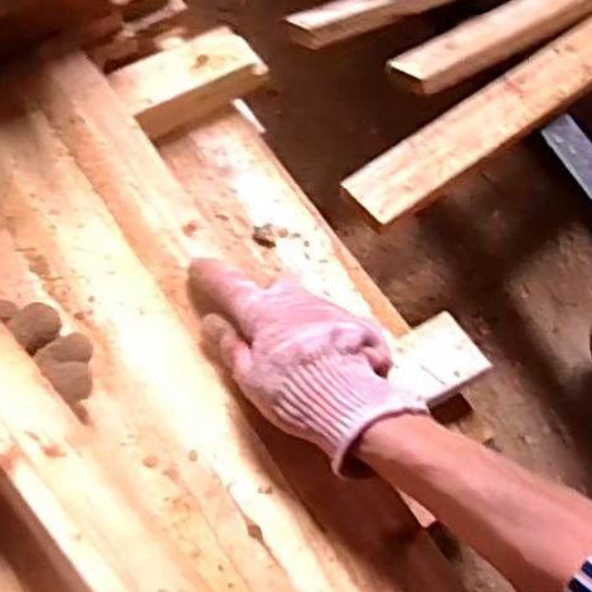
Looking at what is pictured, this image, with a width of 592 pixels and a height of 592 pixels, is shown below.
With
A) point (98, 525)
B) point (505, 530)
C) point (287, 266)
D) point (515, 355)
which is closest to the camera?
point (505, 530)

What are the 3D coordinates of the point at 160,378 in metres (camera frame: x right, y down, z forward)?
(-0.086, 0.053, 0.490)

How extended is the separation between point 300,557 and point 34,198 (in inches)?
12.58

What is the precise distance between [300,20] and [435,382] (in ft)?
1.297

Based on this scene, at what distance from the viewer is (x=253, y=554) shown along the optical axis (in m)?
0.433

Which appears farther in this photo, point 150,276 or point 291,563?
point 150,276

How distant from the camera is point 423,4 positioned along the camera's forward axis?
2.463 feet

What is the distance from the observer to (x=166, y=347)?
1.642 ft

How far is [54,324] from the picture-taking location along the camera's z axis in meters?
0.496

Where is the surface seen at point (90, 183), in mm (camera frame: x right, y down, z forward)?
(-148, -81, 571)

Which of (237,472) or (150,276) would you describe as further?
(150,276)

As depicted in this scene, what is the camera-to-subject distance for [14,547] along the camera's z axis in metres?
0.442

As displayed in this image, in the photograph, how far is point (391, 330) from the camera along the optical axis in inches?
23.14

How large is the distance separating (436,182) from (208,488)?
0.330m

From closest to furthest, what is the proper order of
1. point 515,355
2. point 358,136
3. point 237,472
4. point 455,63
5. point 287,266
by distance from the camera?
point 237,472
point 287,266
point 455,63
point 515,355
point 358,136

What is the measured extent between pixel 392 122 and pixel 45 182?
46.0cm

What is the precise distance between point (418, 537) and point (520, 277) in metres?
0.460

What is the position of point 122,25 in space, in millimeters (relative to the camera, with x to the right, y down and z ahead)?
(-145, -228, 674)

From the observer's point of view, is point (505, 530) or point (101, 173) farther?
point (101, 173)

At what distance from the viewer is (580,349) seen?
77.7 centimetres

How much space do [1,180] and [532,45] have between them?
0.498 metres

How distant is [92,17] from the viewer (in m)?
0.655

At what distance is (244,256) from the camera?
0.630 meters
